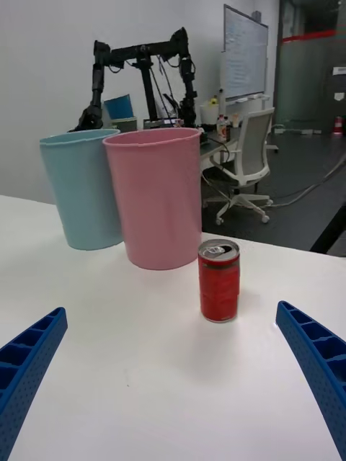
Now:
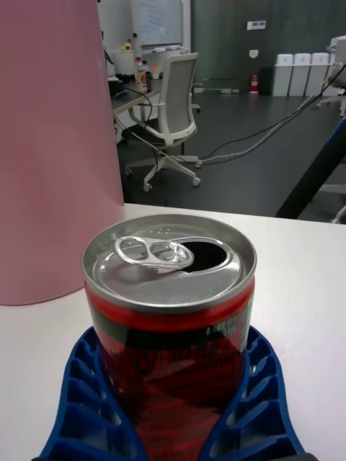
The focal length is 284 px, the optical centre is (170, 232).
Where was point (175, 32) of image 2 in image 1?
[259, 82]
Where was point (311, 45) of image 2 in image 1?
out of view
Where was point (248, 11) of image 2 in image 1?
[335, 58]
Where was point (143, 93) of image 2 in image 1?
[223, 142]
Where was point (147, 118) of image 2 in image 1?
[225, 160]
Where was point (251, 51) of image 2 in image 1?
[337, 94]
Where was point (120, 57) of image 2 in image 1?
[206, 110]
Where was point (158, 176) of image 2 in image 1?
[230, 212]
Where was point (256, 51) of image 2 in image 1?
[342, 94]
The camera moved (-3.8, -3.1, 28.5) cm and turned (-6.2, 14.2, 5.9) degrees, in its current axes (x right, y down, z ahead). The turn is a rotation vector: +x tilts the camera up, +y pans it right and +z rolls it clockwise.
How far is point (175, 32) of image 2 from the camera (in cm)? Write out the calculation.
In image 1: (259, 82)
Lens distortion: too large to triangulate
Depth ≈ 379.1 cm
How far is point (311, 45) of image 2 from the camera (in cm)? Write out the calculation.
In image 1: out of view, so can't triangulate
Depth ≈ 518.5 cm
